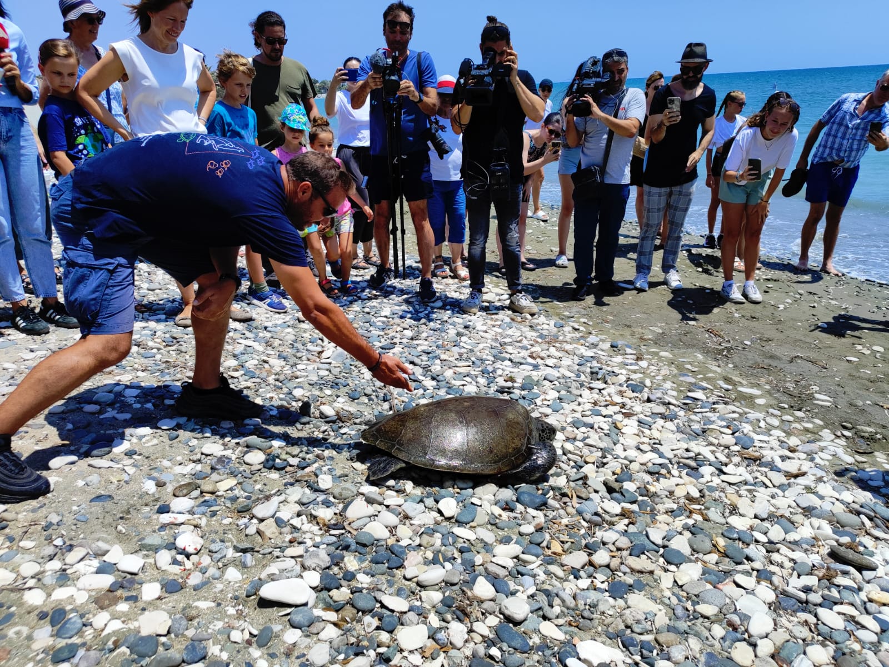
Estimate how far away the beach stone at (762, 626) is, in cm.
250.2
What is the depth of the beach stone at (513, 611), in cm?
251.4
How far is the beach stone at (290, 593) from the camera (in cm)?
247.3
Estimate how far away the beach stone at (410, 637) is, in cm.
236.5
